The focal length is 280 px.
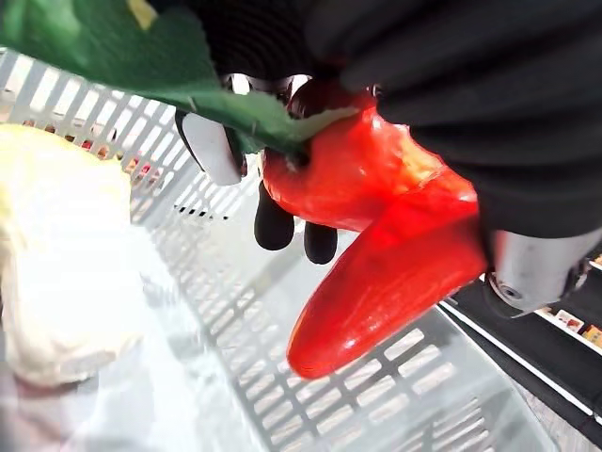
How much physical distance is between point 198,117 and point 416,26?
0.082 meters

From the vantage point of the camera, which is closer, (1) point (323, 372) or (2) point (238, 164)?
(1) point (323, 372)

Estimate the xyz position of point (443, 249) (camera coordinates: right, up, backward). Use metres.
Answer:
(0.035, -0.004, -0.075)

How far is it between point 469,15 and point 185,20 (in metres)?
0.058

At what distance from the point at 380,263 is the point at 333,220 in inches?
1.12

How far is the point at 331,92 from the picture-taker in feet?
0.294

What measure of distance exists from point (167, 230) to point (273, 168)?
263 mm

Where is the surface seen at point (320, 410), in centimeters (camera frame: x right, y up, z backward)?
(0.9, -13.6, -22.1)

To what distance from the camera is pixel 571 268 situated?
0.067 metres

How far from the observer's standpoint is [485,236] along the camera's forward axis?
7.1cm

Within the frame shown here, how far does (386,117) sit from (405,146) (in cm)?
2.5

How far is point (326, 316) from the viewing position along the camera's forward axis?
79 millimetres

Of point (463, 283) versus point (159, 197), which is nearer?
point (463, 283)

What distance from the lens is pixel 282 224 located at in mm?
148

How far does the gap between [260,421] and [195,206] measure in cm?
21.8

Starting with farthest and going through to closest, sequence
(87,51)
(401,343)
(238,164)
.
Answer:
(401,343) → (238,164) → (87,51)

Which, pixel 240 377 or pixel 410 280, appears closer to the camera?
pixel 410 280

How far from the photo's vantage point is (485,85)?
0.145 ft

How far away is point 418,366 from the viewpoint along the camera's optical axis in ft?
0.647

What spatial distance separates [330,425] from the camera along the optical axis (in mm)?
215

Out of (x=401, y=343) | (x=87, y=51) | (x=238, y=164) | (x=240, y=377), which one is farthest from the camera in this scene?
(x=240, y=377)

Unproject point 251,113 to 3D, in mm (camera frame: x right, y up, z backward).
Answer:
(-17, 36, -84)

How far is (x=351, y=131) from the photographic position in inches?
3.43
